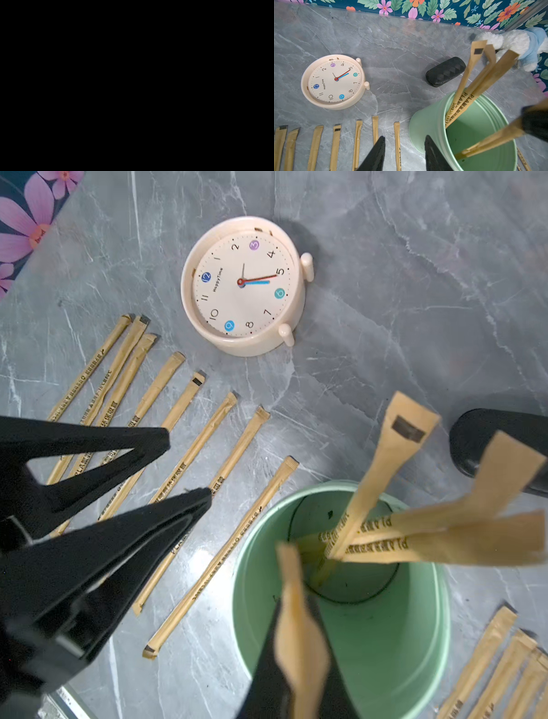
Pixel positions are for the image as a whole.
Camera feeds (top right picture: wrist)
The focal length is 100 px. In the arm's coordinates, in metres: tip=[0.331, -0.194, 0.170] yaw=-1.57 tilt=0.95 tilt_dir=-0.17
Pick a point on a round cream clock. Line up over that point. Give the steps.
Round cream clock: at (334, 81)
Spot straight below the gripper: (391, 137)
Offset right in the image ≈ -0.142 m
Offset up in the image ≈ 0.110 m
Image right, in the arm's axes = (cos(yaw), sin(yaw)) = (cos(-1.57), sin(-1.57)) = (0.001, -1.000)
Image up, in the arm's axes = (-sin(yaw), cos(yaw)) = (1.000, 0.001)
Move = offset right * image right + offset up * image up = -0.142 * (0.001, -1.000) + 0.110 * (1.000, 0.001) = (0.110, 0.142) m
Goal = tip + move = (0.331, -0.194) + (0.110, 0.142) = (0.441, -0.052) m
Length of the move = sqrt(0.110^2 + 0.142^2) = 0.180 m
Lined up before moving (within 0.02 m)? 0.180 >= 0.02, so no
